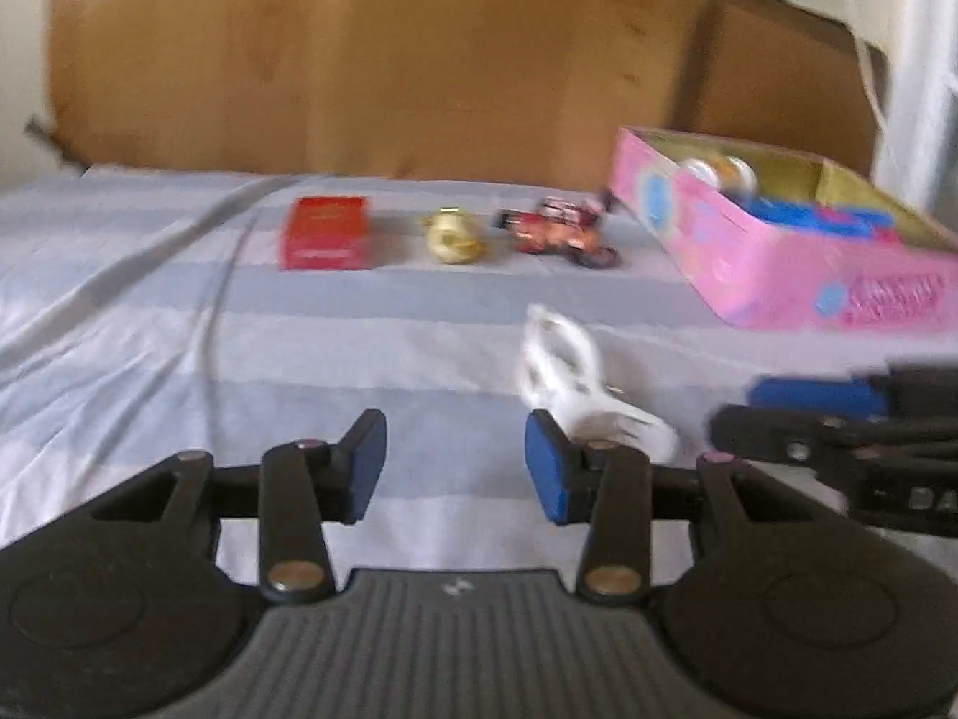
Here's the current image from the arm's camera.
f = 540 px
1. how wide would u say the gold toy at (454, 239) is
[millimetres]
roughly 35mm
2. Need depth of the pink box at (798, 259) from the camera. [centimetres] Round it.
roughly 26cm
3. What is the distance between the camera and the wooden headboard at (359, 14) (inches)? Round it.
roughly 17in
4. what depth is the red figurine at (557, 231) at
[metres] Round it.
roughly 0.35m
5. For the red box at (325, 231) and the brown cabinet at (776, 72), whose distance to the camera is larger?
the brown cabinet
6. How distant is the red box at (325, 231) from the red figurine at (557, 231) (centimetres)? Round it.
roughly 15cm
